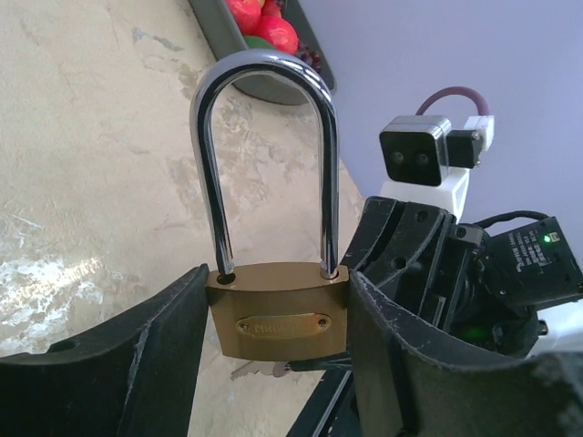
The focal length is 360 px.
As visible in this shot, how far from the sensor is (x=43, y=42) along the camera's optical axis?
314 mm

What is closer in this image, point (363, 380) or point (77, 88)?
point (363, 380)

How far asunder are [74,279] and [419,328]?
0.853 feet

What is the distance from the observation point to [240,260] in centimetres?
39.0

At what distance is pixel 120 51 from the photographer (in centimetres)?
37.6

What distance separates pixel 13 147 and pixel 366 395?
0.303 metres

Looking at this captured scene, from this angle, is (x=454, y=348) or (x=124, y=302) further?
(x=124, y=302)

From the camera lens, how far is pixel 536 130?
570 mm

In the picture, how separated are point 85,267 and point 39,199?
60mm

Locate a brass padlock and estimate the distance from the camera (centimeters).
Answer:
(276, 309), 13.5 centimeters

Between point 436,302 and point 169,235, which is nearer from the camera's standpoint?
point 436,302

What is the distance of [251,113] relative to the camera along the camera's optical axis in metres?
0.518

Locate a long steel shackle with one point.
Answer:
[265, 68]

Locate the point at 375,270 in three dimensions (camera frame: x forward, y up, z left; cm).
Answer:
(20.1, -2.8, -4.4)

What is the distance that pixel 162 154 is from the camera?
1.203 feet

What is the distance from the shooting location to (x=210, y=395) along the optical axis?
30.4cm

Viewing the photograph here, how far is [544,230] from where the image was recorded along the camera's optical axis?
0.805 ft

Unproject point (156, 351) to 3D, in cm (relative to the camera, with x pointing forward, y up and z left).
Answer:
(8.4, -3.1, 3.4)
